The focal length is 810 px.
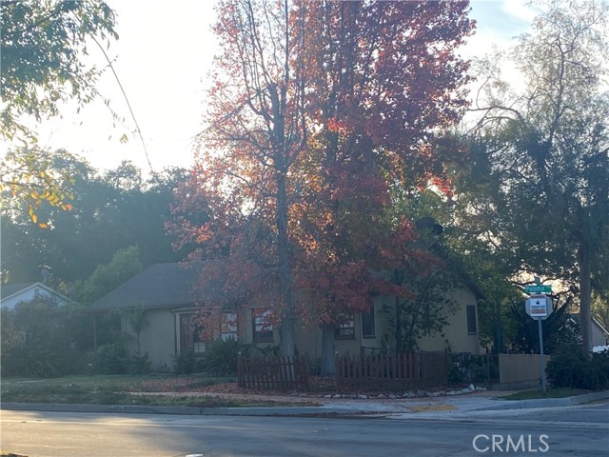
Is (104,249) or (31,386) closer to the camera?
(31,386)

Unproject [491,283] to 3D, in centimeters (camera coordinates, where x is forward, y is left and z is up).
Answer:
(3466, -799, -234)

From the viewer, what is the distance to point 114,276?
1714 inches

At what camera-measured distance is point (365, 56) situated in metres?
25.8

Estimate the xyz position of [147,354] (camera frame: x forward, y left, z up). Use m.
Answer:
(34.94, 6.74, -5.43)

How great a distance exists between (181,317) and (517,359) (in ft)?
46.5

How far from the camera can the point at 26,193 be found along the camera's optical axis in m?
11.8

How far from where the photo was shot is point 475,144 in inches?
1185

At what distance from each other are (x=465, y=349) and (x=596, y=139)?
10812mm

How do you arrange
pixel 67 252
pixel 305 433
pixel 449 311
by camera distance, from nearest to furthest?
pixel 305 433
pixel 449 311
pixel 67 252

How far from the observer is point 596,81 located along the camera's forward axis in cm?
2927

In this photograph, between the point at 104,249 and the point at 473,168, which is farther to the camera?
the point at 104,249

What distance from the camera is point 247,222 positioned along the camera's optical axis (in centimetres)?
2539

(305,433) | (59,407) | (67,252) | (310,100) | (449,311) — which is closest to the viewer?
(305,433)

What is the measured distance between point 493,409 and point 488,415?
4.39 feet

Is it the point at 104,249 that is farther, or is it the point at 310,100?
the point at 104,249

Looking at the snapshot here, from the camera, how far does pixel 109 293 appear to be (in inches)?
1537

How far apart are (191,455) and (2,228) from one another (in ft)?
181

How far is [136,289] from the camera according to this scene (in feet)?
123

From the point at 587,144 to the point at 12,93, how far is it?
72.9ft

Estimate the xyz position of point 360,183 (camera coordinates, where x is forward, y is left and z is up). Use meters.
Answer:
(24.59, -1.69, 1.37)

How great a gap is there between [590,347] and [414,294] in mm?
9418

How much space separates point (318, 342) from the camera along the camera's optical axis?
3148cm
